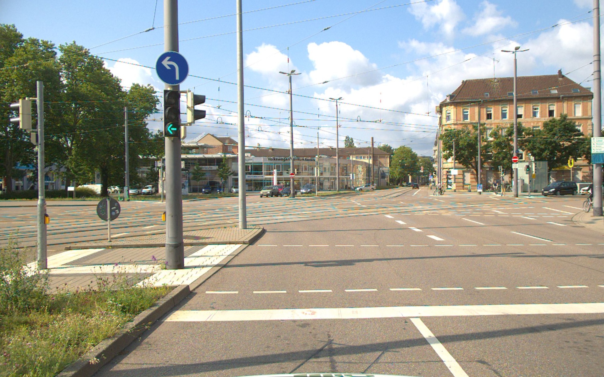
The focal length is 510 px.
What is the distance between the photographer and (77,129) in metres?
66.1

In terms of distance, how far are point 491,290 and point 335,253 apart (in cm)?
463

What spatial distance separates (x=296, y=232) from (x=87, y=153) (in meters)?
57.5

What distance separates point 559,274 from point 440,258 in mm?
2619

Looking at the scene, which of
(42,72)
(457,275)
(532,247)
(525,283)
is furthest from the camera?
(42,72)

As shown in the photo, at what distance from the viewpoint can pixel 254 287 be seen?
7830 millimetres

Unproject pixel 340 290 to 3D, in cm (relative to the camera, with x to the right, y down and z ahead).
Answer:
(50, 151, 764)

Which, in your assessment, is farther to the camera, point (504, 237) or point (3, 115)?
point (3, 115)

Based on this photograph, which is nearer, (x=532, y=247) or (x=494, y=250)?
(x=494, y=250)

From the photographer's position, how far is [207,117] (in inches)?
376

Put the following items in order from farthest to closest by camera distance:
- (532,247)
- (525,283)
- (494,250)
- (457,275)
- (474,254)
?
(532,247), (494,250), (474,254), (457,275), (525,283)

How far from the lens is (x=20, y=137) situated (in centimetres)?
5906

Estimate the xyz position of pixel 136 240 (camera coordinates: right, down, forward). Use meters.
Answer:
(-4.66, 1.43, 13.85)

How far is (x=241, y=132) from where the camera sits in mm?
16711

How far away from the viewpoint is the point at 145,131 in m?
74.3

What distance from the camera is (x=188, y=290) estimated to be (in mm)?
7092

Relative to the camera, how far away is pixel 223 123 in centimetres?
3279

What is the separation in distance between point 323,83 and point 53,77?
4743 cm

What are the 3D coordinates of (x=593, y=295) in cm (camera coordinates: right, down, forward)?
(415, 152, 736)

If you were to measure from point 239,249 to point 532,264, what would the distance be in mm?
6511

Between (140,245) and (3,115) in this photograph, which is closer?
(140,245)

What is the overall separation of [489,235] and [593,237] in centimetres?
323

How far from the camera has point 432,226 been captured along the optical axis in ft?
65.2
